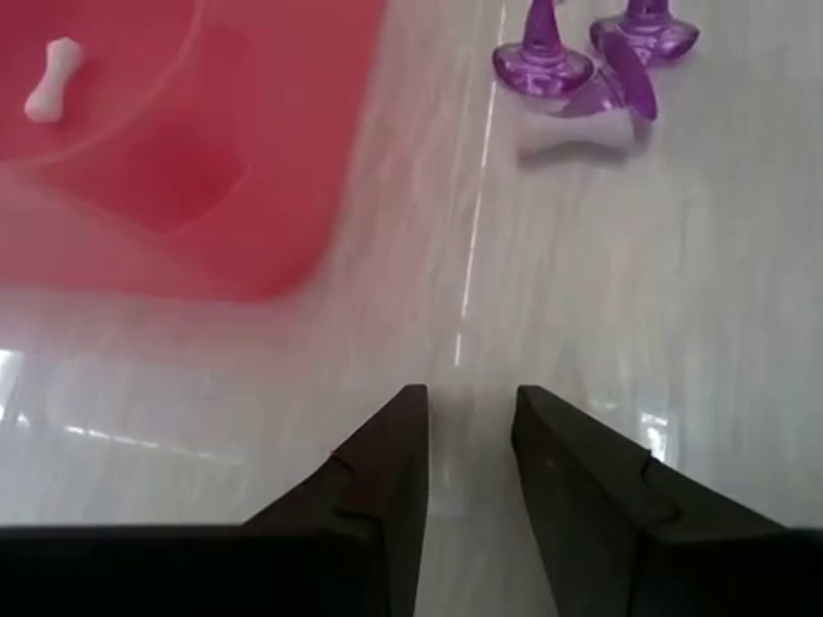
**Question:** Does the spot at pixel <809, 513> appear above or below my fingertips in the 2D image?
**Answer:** Below

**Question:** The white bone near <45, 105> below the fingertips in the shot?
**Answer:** No

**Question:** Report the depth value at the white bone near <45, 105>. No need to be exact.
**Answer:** Approximately 129 mm

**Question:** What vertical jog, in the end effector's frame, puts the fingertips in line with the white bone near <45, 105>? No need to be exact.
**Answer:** Up 57 mm

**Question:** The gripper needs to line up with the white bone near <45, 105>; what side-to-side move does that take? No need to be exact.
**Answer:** Left 99 mm

